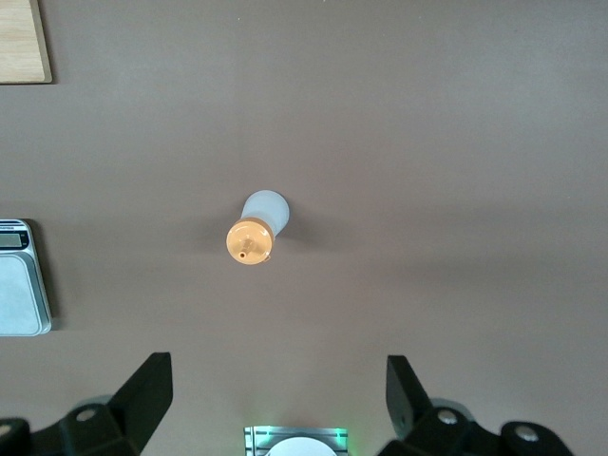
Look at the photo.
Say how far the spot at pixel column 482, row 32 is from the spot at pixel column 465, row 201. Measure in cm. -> 23.4
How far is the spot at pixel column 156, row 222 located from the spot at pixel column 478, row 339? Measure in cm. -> 57.1
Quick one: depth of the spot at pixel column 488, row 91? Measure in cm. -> 51.5
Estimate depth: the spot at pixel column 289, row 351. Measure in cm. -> 64.4
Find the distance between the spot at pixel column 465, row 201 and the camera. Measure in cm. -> 56.0
